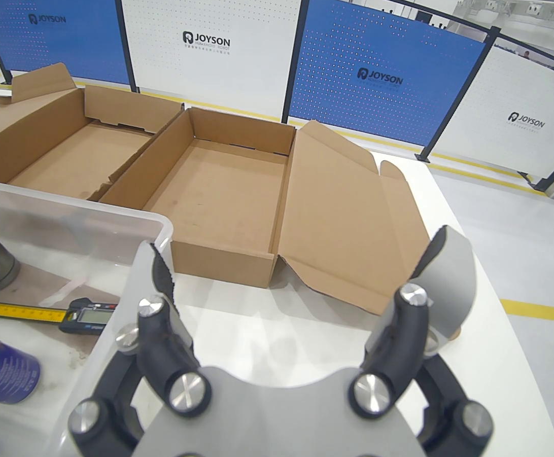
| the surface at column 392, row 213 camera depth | 42.9 cm |
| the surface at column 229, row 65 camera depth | 212.5 cm |
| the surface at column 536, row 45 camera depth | 190.8 cm |
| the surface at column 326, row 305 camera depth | 29.9 cm |
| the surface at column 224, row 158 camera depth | 47.8 cm |
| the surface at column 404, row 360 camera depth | 6.6 cm |
